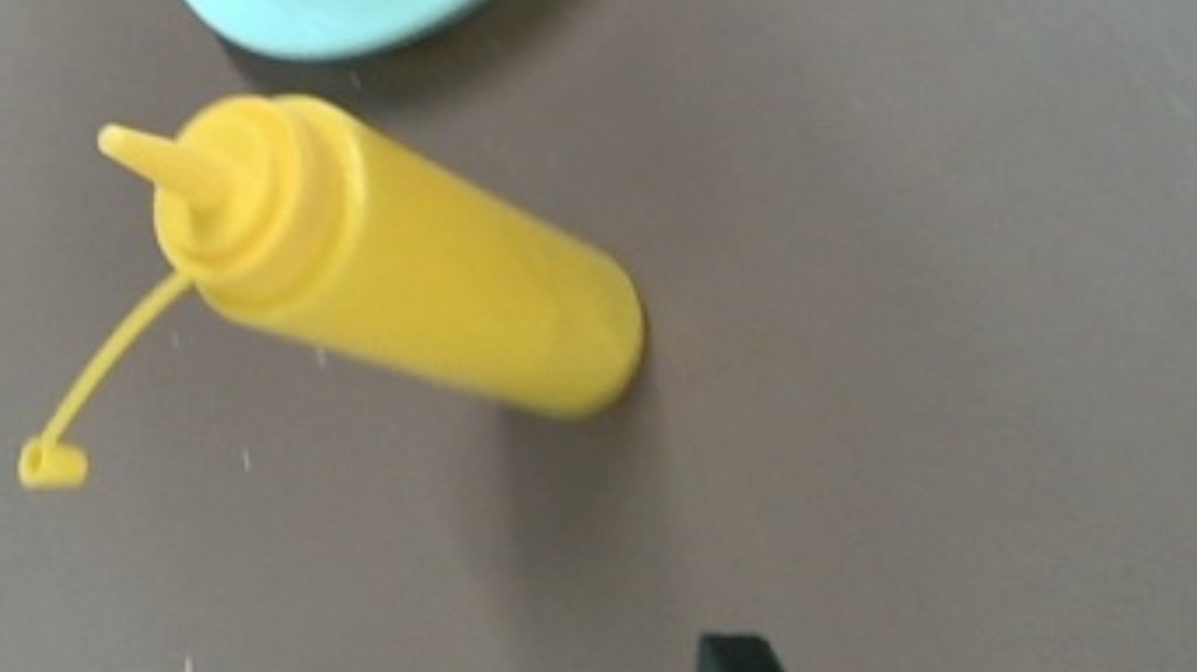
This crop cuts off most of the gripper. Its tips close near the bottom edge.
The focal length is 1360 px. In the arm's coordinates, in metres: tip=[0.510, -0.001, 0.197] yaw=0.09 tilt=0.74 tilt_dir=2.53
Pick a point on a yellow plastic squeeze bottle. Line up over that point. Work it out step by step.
Yellow plastic squeeze bottle: at (316, 232)
Going straight down, the gripper lands at: (832, 641)
Offset right in the picture ≈ -0.041 m
Offset up in the picture ≈ 0.074 m
Picture right, in the arm's axes = (cos(yaw), sin(yaw)) = (cos(0.09), sin(0.09)) = (0.996, 0.090)
Picture up, in the arm's axes = (-sin(yaw), cos(yaw)) = (-0.090, 0.996)
Move = offset right · picture right + offset up · picture up = -0.041 · (0.996, 0.090) + 0.074 · (-0.090, 0.996) = (-0.047, 0.070) m
Goal = tip + move = (0.510, -0.001) + (-0.047, 0.070) = (0.463, 0.069) m
Length of the move = √((-0.047)² + 0.070²) = 0.084 m
Already lined up (within 0.02 m)? 0.084 ≥ 0.02, so no
